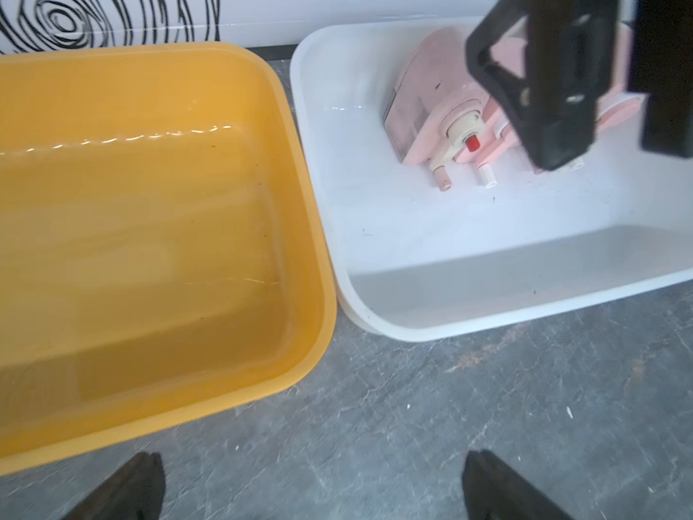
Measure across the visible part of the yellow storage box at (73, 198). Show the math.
True size ≈ 24.9 cm
Edges: (61, 52), (96, 448)
Size in pixels = √((96 − 61)² + (448 − 52)²) = 398 px
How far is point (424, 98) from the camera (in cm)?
25.9
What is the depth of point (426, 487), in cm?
24.9
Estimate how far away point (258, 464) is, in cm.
23.9
